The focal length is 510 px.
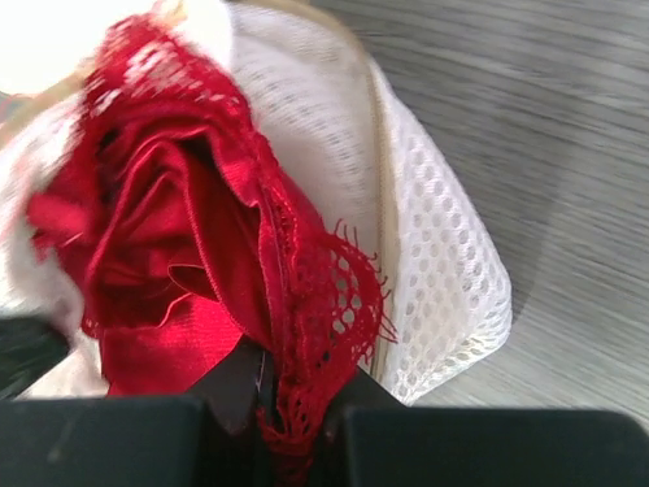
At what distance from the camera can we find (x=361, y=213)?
13.8 cm

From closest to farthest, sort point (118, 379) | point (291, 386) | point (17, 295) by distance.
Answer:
point (291, 386), point (17, 295), point (118, 379)

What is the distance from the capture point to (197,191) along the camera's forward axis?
0.11 metres

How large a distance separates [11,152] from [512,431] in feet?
0.42

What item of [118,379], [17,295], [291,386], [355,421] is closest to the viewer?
[355,421]

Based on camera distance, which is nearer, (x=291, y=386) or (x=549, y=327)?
(x=291, y=386)

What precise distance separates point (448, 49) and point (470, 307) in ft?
0.24

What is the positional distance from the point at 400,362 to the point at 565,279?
0.180 ft

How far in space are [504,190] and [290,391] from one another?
9.7cm

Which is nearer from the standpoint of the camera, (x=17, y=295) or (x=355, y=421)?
(x=355, y=421)

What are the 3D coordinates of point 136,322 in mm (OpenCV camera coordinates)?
(-52, 22, 137)

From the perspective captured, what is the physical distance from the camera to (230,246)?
0.361ft

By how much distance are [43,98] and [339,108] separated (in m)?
0.08

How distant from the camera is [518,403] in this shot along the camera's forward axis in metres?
0.17

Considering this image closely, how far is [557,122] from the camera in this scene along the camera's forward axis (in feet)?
0.46

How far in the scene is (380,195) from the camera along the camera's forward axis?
0.14 meters

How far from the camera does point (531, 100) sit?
0.14m

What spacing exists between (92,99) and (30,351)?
6.3cm

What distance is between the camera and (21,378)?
0.13 m

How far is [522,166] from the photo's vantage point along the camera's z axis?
0.15 m

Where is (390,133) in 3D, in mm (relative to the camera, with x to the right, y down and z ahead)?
(18, -30, 141)

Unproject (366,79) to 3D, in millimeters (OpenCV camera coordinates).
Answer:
(12, -47, 147)

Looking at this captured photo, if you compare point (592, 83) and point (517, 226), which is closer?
point (592, 83)
